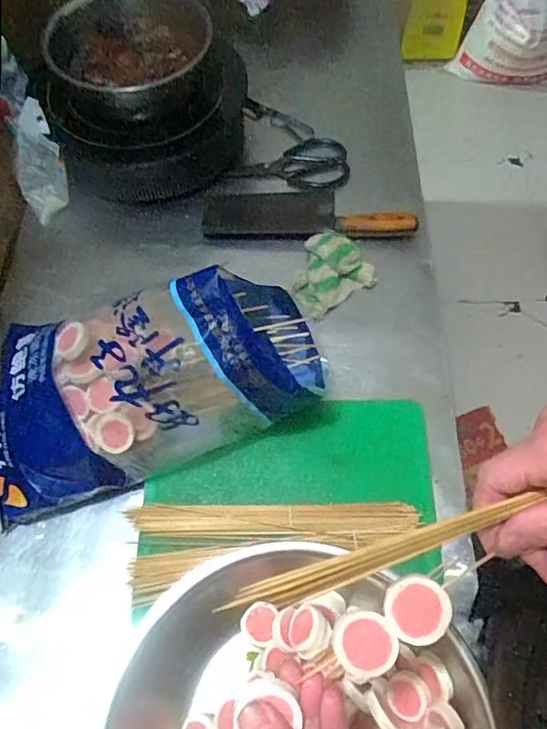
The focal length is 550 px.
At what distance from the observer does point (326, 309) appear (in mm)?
738

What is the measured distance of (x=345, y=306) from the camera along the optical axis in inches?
29.24

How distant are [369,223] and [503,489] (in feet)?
1.752

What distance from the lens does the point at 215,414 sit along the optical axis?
1.943ft

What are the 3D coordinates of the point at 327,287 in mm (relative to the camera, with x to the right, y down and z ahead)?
(73, -104, 743)

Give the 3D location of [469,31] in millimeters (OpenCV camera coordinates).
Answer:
(702, -1191, 1995)

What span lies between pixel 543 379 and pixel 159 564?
132.0 centimetres

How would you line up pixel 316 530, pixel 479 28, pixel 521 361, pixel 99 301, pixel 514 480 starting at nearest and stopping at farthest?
pixel 514 480 < pixel 316 530 < pixel 99 301 < pixel 521 361 < pixel 479 28

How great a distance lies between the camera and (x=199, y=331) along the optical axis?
0.496 m

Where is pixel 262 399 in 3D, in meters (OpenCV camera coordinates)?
(-0.011, 0.036, 0.556)

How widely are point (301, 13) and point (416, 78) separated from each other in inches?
48.57

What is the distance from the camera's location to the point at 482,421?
1.508 meters

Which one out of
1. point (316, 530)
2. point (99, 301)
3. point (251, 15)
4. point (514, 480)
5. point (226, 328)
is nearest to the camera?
point (514, 480)

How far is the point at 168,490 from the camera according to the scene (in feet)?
2.013

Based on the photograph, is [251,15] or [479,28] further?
[479,28]

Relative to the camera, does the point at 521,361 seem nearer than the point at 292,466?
No

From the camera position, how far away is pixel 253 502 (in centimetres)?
61.8

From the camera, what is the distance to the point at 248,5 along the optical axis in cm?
107.3

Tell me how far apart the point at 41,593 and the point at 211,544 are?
196mm

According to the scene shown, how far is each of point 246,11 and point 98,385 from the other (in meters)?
0.877

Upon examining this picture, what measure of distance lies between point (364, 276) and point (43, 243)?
47.3 centimetres

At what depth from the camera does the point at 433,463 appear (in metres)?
0.632

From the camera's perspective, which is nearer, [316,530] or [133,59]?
[316,530]
